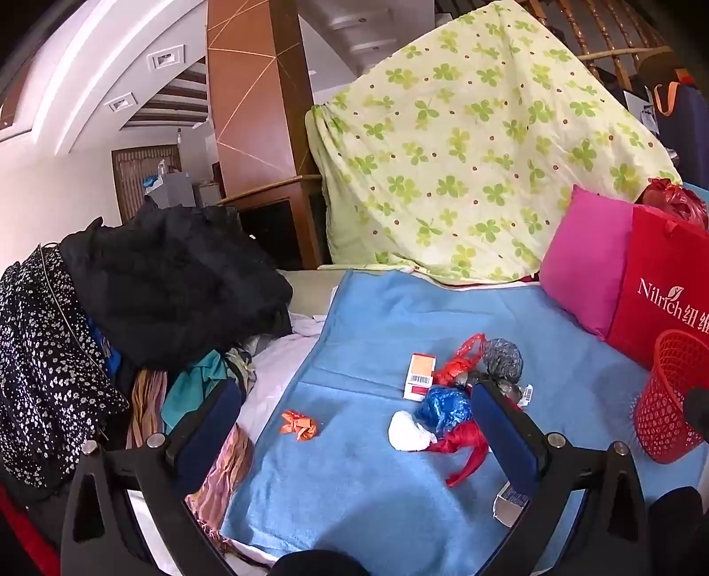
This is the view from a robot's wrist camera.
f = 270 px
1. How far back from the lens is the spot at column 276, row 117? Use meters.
about 0.869 meters
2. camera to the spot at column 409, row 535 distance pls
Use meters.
about 0.247 meters
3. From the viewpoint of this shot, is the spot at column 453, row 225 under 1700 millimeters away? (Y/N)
Y
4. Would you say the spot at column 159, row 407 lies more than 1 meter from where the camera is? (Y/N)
N
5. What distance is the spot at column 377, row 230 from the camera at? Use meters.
about 1.136 meters
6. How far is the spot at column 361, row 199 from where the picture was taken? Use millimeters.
about 1013 millimeters
